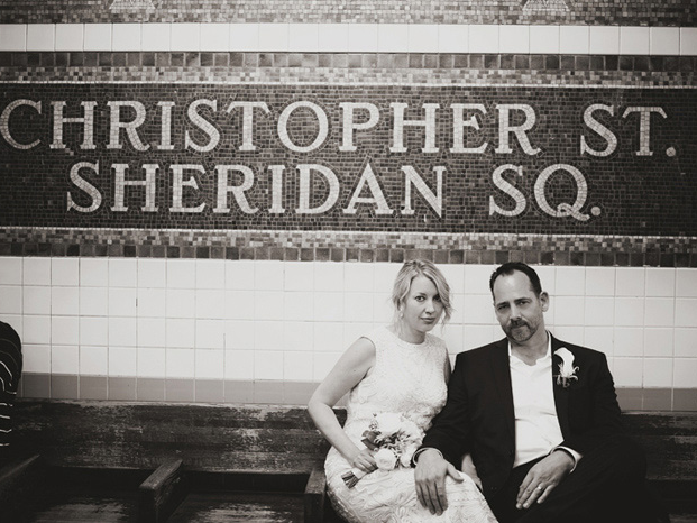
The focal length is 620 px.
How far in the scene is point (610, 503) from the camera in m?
2.72

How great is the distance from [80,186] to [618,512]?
131 inches

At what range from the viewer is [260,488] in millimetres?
3571

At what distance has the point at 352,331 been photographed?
12.1 feet

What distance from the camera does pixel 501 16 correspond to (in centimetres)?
366

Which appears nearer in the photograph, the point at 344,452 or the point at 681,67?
the point at 344,452

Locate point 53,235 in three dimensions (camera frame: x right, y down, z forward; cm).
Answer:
(-177, -16, 374)

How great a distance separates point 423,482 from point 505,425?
52 cm

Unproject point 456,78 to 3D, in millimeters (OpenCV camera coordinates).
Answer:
(631, -1075, 3656)

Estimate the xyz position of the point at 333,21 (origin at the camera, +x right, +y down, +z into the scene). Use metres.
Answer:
(-0.09, -1.41, 3.67)

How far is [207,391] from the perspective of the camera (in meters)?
3.72

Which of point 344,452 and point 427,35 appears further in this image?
point 427,35

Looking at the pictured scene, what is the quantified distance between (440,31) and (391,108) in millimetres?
530

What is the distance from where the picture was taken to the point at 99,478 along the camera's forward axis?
3.57 meters

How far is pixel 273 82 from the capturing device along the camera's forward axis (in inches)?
145

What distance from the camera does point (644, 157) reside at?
11.9 feet

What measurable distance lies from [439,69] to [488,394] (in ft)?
6.18

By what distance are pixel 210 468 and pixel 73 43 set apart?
8.60 ft

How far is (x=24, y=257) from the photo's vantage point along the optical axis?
12.3 ft

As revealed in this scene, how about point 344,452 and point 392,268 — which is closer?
point 344,452

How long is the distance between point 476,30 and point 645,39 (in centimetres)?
99
